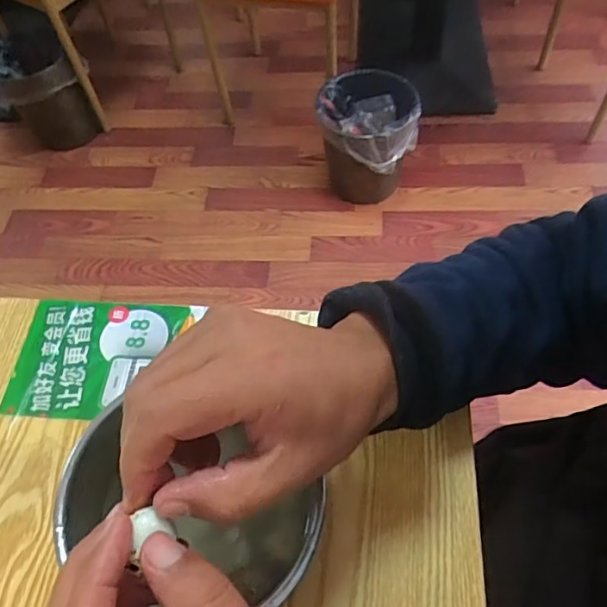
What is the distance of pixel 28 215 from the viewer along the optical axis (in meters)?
1.478

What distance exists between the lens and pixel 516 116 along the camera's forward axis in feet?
5.367

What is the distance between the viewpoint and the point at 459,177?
1.531 metres

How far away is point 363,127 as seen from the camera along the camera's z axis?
1.345m

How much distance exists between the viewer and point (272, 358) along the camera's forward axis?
8.85 inches

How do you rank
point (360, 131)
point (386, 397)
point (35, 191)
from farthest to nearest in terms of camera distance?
1. point (35, 191)
2. point (360, 131)
3. point (386, 397)

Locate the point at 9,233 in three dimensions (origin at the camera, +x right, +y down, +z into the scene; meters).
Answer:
(-0.776, -0.185, 1.459)

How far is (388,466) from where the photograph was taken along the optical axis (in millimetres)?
372

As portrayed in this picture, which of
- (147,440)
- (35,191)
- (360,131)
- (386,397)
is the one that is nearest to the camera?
(147,440)

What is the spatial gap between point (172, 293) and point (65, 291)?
0.261m

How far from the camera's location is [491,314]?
0.331 meters

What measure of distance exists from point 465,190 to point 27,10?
121.0cm

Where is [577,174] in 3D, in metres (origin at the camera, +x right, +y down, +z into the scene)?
(0.742, -0.349, 1.495)

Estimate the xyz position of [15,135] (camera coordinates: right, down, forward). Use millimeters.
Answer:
(-839, -488, 1610)

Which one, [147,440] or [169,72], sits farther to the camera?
[169,72]

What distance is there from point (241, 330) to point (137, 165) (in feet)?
4.866

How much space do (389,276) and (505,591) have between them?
1005mm

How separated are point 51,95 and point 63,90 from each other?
0.119 ft

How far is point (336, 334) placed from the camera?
11.15 inches

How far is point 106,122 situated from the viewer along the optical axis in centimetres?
160.0

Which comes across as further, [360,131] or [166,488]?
[360,131]

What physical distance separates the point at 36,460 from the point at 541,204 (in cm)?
139.9
